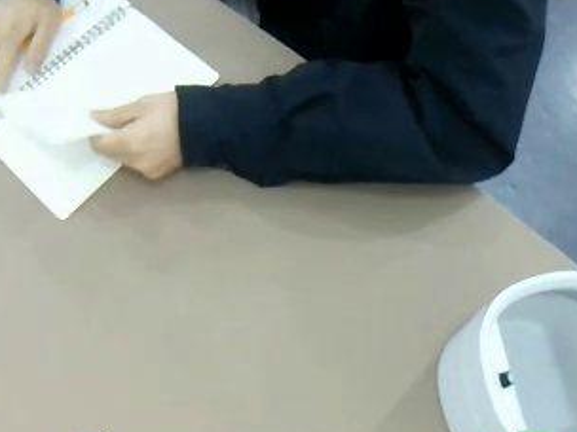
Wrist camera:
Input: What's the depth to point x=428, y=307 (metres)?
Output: Looks like 0.602m.
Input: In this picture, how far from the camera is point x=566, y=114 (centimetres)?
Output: Its depth is about 175.7cm.
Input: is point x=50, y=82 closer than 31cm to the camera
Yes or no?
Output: no
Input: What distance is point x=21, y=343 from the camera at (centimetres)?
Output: Close to 58.2cm.
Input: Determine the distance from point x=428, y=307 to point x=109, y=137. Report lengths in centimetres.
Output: Estimated: 32.0cm.
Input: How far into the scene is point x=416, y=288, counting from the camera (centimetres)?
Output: The depth is 60.9cm.
